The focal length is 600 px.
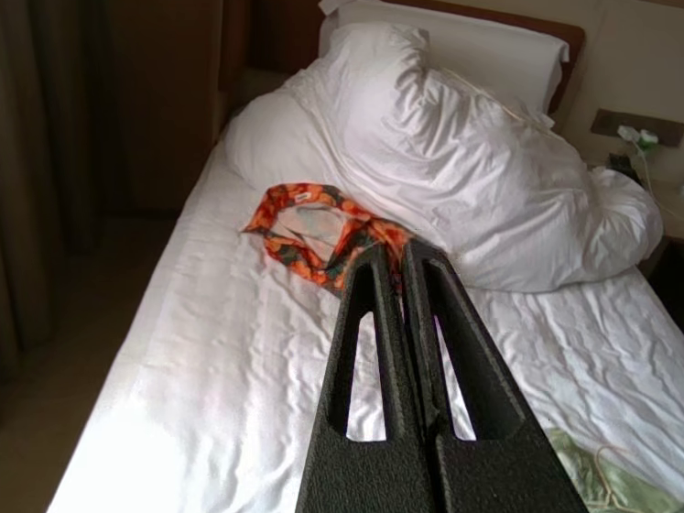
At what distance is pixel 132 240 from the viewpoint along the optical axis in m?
2.245

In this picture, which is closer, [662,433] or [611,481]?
[611,481]

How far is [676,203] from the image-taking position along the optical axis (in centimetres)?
214.6

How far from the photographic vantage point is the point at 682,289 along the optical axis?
7.282 feet

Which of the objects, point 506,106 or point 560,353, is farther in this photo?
point 506,106

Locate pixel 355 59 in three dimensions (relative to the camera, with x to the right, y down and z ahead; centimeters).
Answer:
(3.1, -46.2, 141.3)

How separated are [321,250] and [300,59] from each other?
0.901 meters

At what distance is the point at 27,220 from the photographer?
1409 millimetres

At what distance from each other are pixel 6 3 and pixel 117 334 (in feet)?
2.975

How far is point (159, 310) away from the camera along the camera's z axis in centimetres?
110.5

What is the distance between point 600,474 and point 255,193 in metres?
0.999

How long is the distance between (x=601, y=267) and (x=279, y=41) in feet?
3.899

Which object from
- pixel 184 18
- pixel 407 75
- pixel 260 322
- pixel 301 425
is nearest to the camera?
pixel 301 425

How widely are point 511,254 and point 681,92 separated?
1.310 m

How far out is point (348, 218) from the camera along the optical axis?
1.284m

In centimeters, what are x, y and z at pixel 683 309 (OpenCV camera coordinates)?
(130.1, 20.2, 223.2)

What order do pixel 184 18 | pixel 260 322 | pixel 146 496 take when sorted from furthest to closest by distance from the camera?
pixel 184 18, pixel 260 322, pixel 146 496

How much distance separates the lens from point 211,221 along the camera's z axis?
138.9cm

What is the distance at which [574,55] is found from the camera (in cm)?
206.6

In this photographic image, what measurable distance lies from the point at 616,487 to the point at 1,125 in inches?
51.48

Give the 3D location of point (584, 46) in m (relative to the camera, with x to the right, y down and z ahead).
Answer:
(0.829, -0.718, 2.052)

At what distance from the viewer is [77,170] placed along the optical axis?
189.7cm

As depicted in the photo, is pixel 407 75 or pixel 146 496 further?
pixel 407 75
